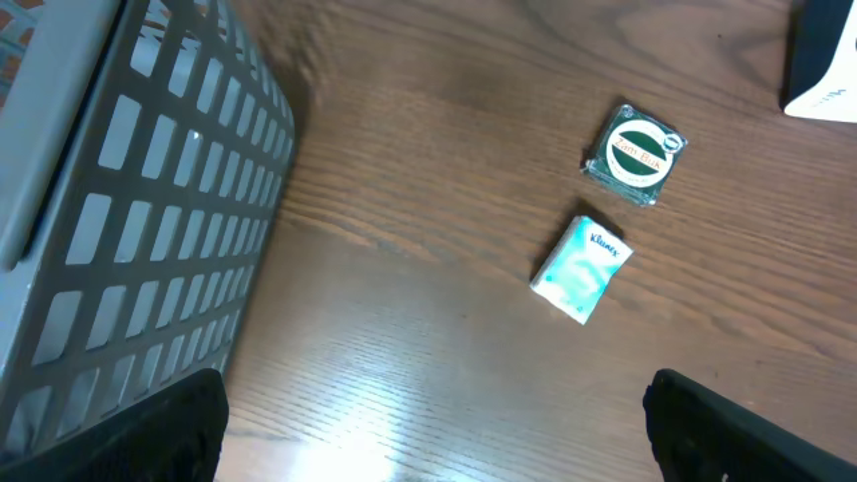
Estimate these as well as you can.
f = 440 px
- jaw tips to the mint wipes pack at 591,253 forward along the tool axis (cm): 23.8
- end effector lateral offset to the grey lattice-walled plastic basket at 147,122 (cm; use signs: + is right): -11.1
- gripper-frame up/down to the grey lattice-walled plastic basket at 147,122 (cm; positive means down): -4.0
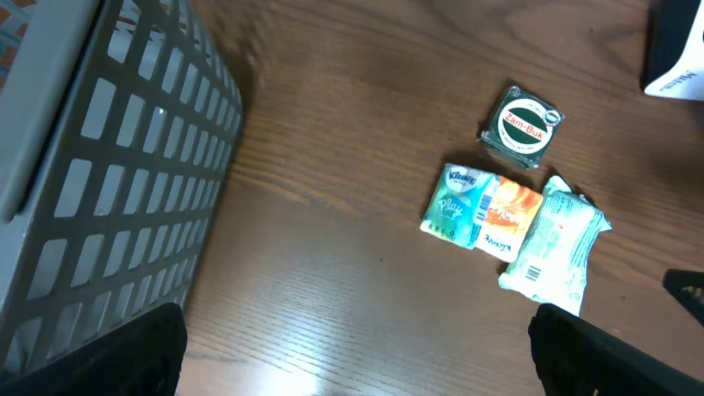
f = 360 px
- jaw tips to the snack bag at 546,274 forward along the tool axis (cm): 21.0
- end effector lateral offset to the mint wipes pack at 465,188 (cm; count right as positive): 10.6
- gripper-frame up/down to the grey basket at 113,172 (cm; count down as positive): -0.5
